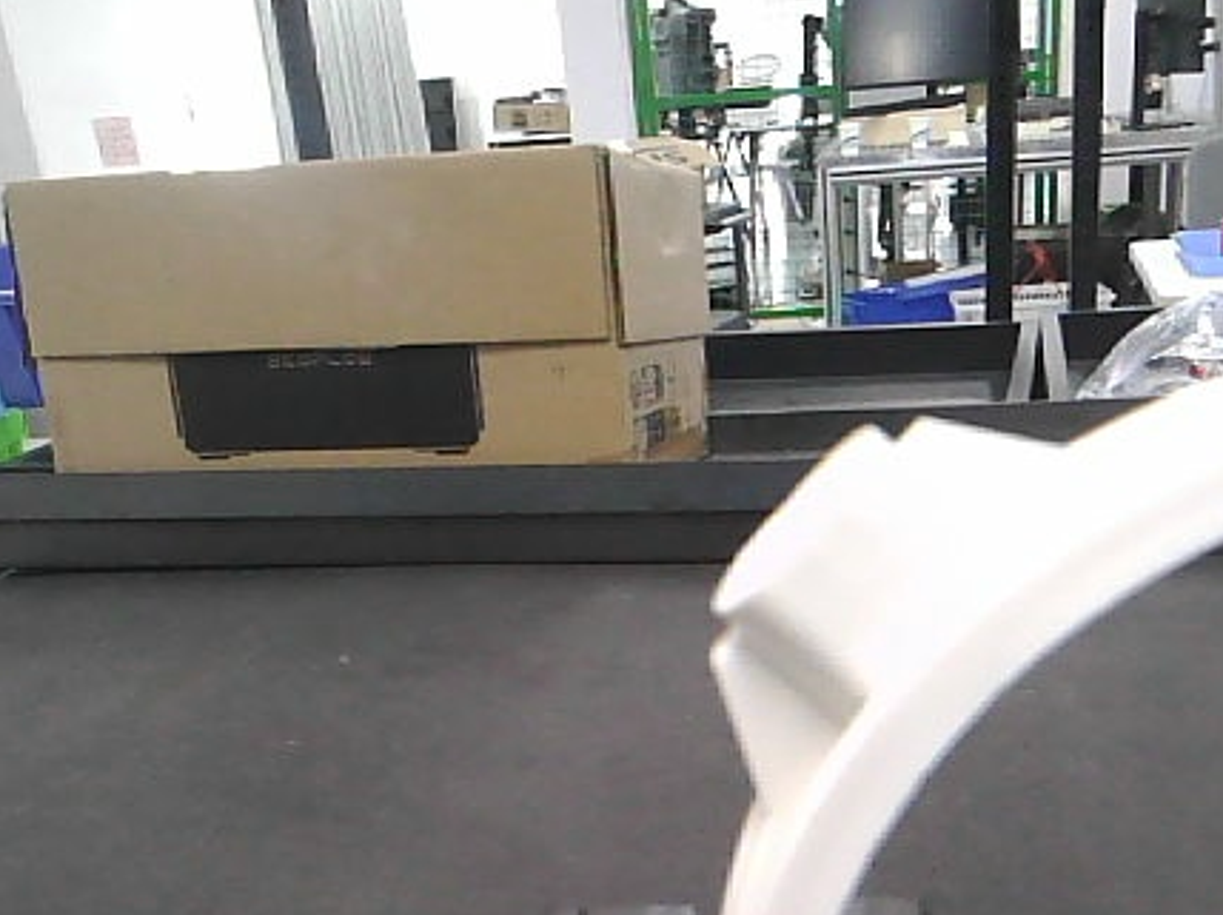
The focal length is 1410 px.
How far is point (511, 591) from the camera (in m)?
1.012
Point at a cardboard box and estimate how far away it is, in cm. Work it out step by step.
Pixel: (403, 312)
Endpoints: (33, 333), (704, 298)
Span in the image = sqrt((704 - 33)^2 + (333 - 298)^2) = 672 px
Physical span ≈ 51.4 cm
Distance = focal length * physical span / span in the image = 1410 * 51.4 / 672 = 107.8 cm
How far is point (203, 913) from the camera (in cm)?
65.9
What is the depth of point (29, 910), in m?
0.674
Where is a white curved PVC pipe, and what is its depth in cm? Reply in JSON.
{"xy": [936, 557], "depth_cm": 8.5}
